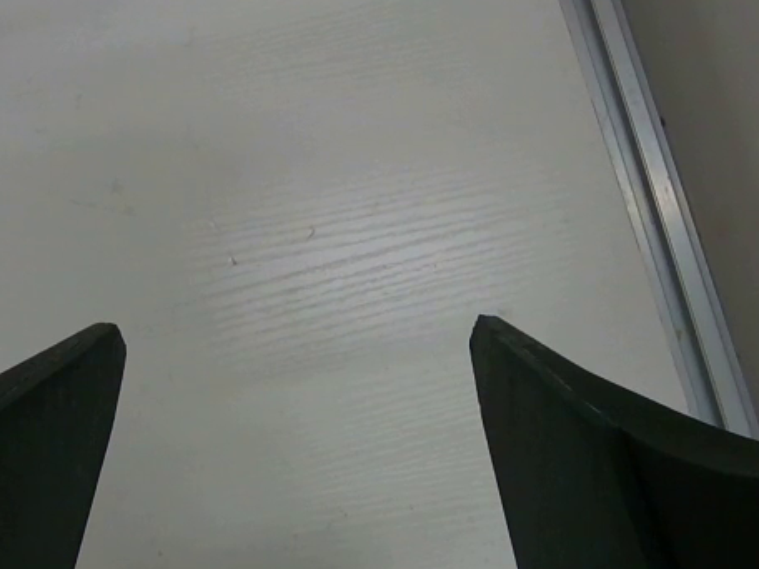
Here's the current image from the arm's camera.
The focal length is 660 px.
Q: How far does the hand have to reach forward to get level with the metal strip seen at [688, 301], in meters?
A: 0.094 meters
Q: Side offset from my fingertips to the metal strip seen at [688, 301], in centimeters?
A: right: 17.7 centimeters
